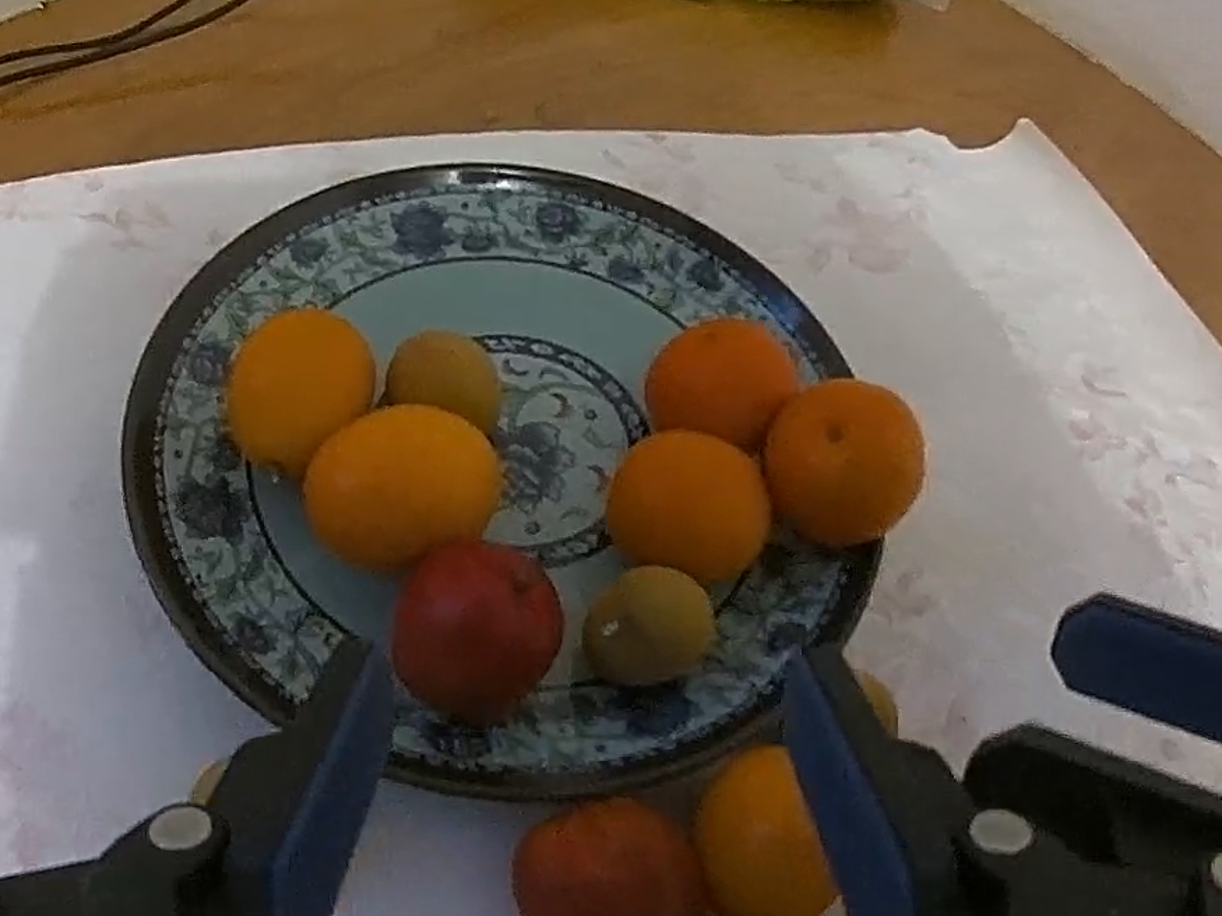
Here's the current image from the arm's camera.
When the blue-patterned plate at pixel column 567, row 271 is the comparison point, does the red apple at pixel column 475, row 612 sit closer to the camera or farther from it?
Closer.
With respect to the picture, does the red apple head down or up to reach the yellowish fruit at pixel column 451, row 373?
Up.
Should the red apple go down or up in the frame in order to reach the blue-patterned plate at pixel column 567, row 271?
Up.
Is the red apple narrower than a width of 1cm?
No.
